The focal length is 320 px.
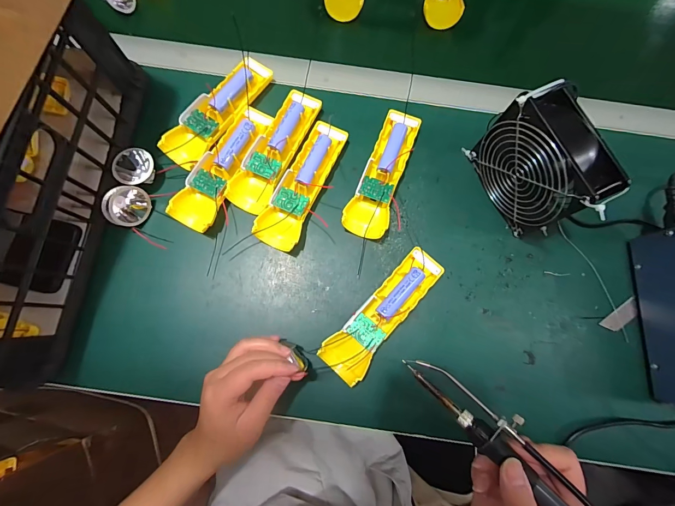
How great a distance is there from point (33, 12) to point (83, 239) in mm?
212

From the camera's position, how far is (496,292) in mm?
376

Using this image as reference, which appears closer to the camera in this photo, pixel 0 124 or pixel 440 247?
pixel 0 124

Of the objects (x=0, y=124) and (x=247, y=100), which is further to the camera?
(x=247, y=100)

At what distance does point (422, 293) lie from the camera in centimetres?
35.8

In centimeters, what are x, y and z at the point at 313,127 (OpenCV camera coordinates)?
(-3.0, -15.5, 39.9)

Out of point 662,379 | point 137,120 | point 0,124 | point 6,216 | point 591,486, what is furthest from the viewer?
point 591,486

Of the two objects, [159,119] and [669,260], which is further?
[159,119]

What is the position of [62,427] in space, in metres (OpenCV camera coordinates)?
(-0.450, 0.286, 0.528)

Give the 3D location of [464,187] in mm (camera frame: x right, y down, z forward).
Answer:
(158, -82, 402)

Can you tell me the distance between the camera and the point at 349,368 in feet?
1.12

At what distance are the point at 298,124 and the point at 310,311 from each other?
0.23 metres

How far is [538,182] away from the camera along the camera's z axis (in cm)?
32.1

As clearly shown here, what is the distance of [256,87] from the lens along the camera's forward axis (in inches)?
16.08

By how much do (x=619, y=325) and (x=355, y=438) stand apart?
333 millimetres

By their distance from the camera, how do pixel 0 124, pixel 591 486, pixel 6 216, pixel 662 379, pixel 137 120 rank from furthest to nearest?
1. pixel 591 486
2. pixel 137 120
3. pixel 662 379
4. pixel 6 216
5. pixel 0 124

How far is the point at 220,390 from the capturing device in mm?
268

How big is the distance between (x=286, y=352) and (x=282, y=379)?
0.086 feet

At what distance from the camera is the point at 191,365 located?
363 mm

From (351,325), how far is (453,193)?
0.676ft

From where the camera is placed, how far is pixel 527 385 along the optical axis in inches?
13.83

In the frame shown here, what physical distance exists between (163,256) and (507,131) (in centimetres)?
40.0

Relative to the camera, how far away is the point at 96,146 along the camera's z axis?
38.5 cm
